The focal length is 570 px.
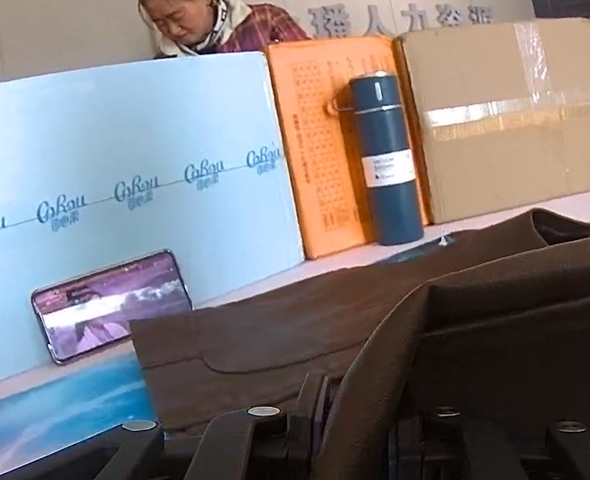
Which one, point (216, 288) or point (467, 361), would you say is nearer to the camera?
point (467, 361)

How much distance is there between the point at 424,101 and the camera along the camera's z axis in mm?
787

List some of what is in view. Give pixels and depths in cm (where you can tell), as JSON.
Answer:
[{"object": "phone", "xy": [113, 305], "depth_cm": 56.1}, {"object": "blue flask", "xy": [387, 163], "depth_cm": 72.8}, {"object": "woman", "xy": [190, 9]}]

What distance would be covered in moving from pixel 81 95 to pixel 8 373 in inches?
11.38

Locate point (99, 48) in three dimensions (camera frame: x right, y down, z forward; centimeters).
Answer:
(-153.2, -145.6, 407.7)

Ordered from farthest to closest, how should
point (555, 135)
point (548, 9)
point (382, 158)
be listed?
point (548, 9) → point (555, 135) → point (382, 158)

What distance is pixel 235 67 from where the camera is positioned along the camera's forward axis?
685 mm

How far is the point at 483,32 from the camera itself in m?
0.785

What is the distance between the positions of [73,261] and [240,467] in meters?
0.519

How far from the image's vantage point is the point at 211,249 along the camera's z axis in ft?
2.164

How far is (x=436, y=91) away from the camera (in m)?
0.787

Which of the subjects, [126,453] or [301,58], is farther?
[301,58]

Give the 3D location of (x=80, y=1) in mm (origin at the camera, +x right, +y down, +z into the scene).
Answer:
(-1707, -1833, 3971)

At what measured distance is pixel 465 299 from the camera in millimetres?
122

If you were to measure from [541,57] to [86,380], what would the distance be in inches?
30.20

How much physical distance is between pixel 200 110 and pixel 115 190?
0.142 meters

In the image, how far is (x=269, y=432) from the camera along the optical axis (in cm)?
10.2

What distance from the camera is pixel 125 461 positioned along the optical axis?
3.28 inches
